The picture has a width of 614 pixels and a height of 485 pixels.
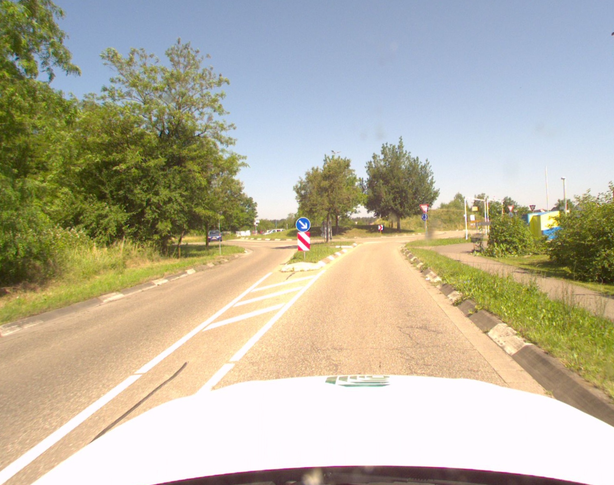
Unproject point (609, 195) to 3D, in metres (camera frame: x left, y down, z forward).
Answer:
(-9.21, -1.40, 10.94)

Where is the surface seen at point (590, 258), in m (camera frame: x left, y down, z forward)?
(-8.56, 0.49, 10.97)

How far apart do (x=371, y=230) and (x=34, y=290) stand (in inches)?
1573

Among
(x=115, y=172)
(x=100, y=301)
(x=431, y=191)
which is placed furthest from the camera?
(x=431, y=191)

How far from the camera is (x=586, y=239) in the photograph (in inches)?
435

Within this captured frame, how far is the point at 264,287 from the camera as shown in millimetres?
10551

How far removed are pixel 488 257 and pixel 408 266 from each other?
23.3ft

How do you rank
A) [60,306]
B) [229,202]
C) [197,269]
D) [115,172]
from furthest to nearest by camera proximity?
[229,202]
[115,172]
[197,269]
[60,306]

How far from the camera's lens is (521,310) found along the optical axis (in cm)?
562

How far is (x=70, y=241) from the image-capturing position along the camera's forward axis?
18967 millimetres

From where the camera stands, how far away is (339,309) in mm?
7339

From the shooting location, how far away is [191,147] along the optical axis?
2370cm

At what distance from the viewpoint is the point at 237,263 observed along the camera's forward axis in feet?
66.7

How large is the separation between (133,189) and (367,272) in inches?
569

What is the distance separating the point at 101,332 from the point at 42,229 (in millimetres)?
5498

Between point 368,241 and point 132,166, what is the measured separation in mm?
21703

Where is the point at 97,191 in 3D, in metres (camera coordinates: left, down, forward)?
(10.78, -2.67, 22.07)

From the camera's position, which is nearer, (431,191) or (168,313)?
(168,313)

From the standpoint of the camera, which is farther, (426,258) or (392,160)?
(392,160)

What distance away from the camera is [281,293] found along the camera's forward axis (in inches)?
374

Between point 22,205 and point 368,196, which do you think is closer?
point 22,205

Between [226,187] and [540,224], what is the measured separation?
74.8 ft

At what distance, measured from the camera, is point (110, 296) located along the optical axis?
10.7 m
